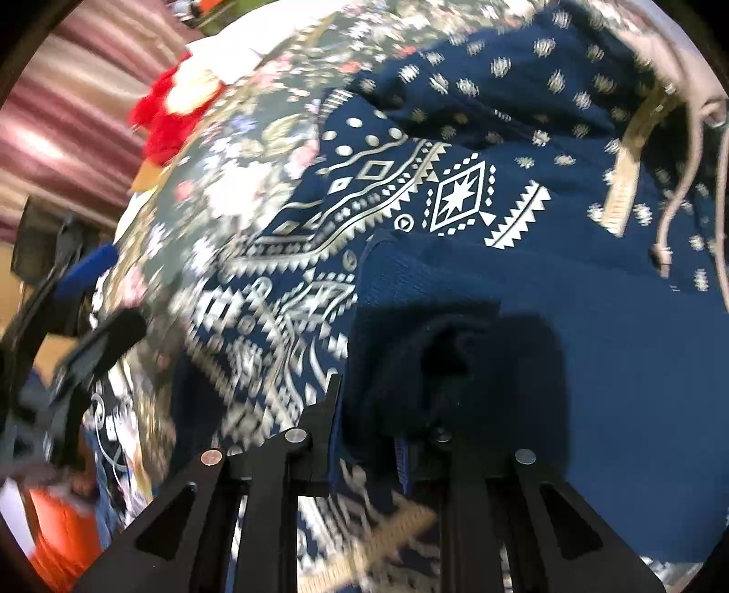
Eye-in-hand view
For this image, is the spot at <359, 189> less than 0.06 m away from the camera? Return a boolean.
false
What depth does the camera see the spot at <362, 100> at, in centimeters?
15.0 cm
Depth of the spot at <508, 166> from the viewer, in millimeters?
124 mm
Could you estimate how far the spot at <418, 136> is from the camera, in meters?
0.156 m
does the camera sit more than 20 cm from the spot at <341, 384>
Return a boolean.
false
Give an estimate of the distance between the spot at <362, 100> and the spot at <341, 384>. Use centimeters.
17.5 cm
